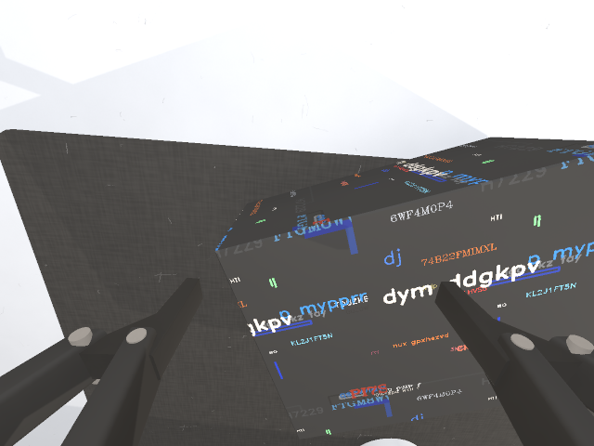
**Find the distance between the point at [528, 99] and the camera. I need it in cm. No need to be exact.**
15 centimetres

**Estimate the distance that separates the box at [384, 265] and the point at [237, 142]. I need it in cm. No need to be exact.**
12 centimetres

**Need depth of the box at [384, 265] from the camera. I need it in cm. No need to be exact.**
11 centimetres

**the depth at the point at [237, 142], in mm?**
162 millimetres

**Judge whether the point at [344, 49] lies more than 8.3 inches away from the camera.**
Nope

